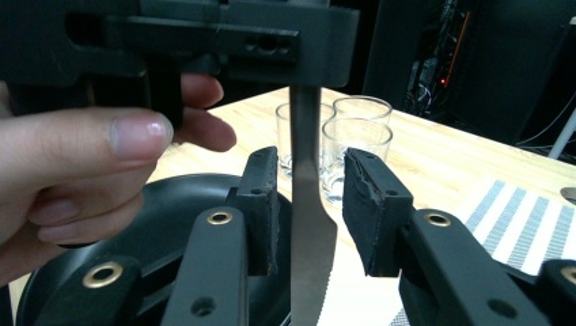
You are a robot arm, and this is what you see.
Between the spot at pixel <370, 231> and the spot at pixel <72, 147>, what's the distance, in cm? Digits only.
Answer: 9.0
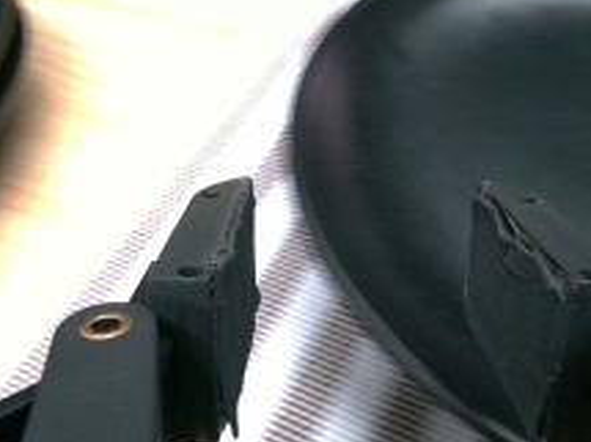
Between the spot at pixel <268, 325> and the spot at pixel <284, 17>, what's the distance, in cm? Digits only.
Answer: 14.4
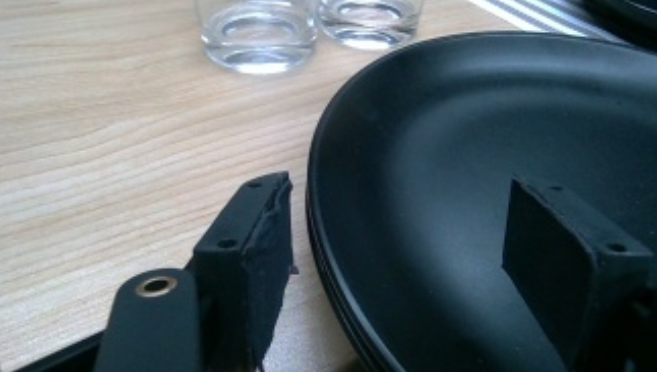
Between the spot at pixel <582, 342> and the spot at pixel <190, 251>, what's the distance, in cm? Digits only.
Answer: 12.1
